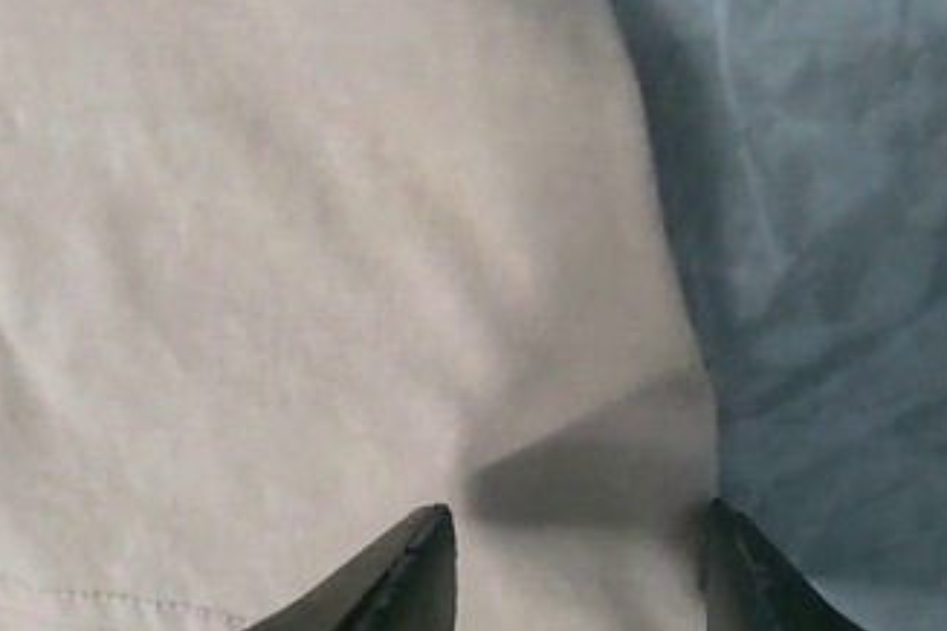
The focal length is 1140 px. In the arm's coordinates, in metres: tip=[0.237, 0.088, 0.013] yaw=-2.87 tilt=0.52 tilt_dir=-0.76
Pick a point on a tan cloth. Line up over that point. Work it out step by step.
Tan cloth: at (166, 215)
Going straight down, the gripper lands at: (591, 517)
Gap right in the image ≈ -0.059 m
Gap up in the image ≈ 0.038 m
Image right, in the arm's axes = (cos(yaw), sin(yaw)) = (cos(-2.87), sin(-2.87)) = (-0.963, -0.268)
Image up, in the arm's axes = (-sin(yaw), cos(yaw)) = (0.268, -0.963)
Move = gap right · image right + gap up · image up = -0.059 · (-0.963, -0.268) + 0.038 · (0.268, -0.963) = (0.067, -0.021) m
Target = tip + move = (0.237, 0.088) + (0.067, -0.021) = (0.304, 0.067) m
Distance to move = √(0.067² + (-0.021)²) = 0.070 m
Lined up already (within 0.02 m)? 0.070 ≥ 0.02, so no
